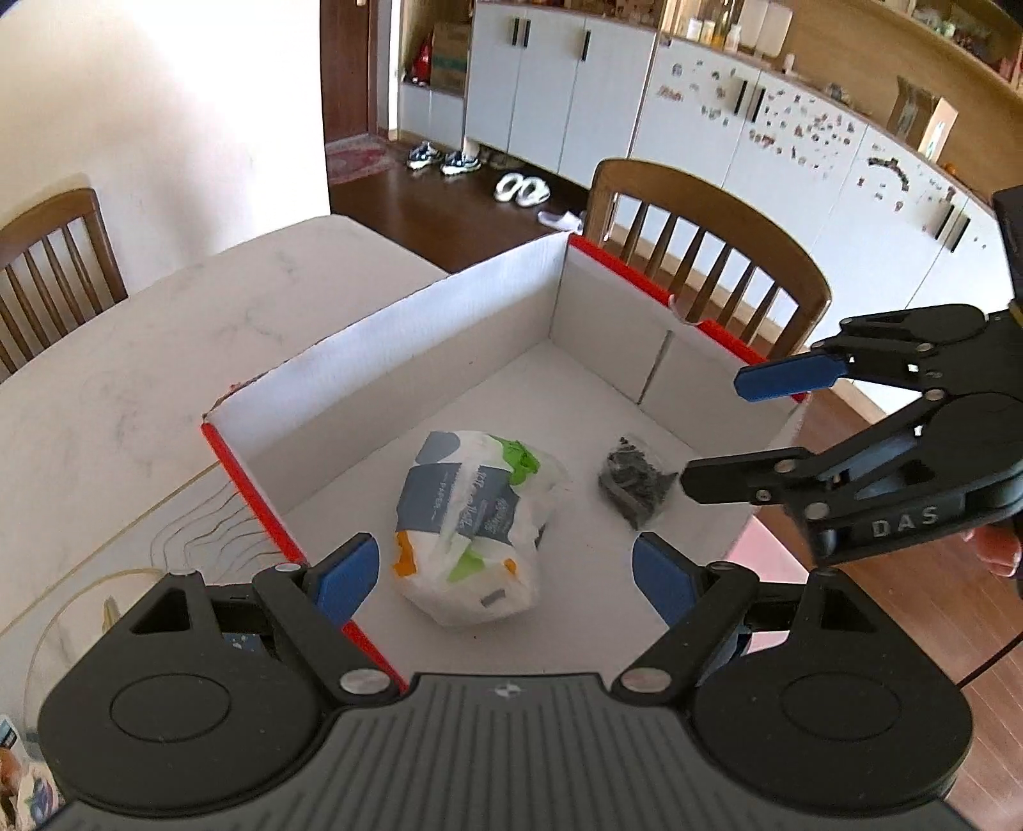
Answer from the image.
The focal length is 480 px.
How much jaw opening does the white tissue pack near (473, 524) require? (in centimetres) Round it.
Looks like 8 cm.
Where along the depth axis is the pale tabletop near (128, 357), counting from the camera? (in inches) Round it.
Somewhere near 14 in.
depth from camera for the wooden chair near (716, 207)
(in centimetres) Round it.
66 cm, roughly.
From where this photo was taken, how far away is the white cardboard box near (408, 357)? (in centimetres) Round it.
About 29 cm.
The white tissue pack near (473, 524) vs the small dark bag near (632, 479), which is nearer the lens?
I'd say the white tissue pack.
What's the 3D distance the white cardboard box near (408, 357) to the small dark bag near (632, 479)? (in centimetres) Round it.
approx 16 cm
